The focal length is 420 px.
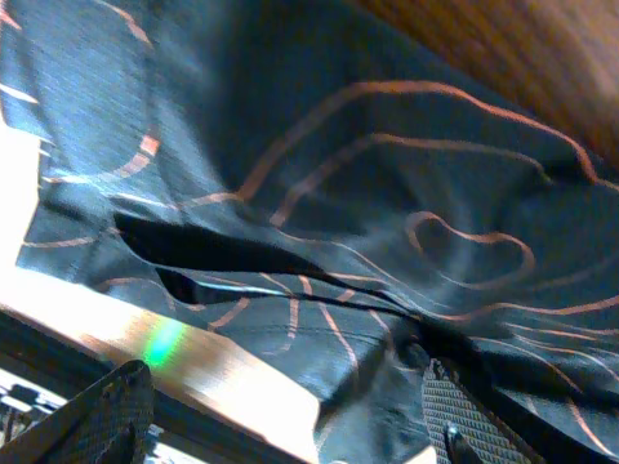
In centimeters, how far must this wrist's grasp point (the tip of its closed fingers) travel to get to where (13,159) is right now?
11.0

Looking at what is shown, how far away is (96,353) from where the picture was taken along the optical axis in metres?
0.26

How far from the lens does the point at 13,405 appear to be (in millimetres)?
259

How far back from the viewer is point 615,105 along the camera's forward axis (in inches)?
2.90

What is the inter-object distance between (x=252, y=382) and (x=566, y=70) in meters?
0.20

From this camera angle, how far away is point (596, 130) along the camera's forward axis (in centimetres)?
7.8

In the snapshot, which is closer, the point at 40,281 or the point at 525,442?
the point at 525,442

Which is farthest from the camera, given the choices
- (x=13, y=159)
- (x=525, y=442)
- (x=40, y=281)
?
(x=40, y=281)

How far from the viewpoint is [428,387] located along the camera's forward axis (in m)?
0.10

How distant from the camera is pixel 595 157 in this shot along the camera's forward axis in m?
0.08

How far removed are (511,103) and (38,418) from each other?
322mm

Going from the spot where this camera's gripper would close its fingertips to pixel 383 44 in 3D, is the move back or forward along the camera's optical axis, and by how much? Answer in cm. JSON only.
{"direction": "back", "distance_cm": 2.3}

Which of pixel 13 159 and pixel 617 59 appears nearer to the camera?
pixel 617 59

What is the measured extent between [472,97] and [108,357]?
264 millimetres

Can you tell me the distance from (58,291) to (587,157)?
0.709 feet

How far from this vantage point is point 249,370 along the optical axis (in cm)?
21.4

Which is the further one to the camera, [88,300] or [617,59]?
[88,300]

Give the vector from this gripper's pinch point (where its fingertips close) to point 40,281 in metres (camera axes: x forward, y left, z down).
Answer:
(0.102, 0.125, -0.010)

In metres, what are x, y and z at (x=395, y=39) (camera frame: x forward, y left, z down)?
(0.070, -0.014, -0.032)

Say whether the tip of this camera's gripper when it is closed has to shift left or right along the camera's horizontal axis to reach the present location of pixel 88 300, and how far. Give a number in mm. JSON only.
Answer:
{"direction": "left", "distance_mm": 102}

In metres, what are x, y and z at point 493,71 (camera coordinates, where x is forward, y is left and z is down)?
(0.074, -0.032, -0.028)

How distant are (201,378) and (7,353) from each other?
12.2cm

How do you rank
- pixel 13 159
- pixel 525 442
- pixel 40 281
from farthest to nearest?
pixel 40 281 > pixel 13 159 > pixel 525 442

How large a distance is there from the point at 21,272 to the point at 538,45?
221mm

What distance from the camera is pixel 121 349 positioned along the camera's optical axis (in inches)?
9.47

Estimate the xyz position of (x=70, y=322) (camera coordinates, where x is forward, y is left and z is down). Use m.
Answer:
(0.228, 0.135, 0.051)

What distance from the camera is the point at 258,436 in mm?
310
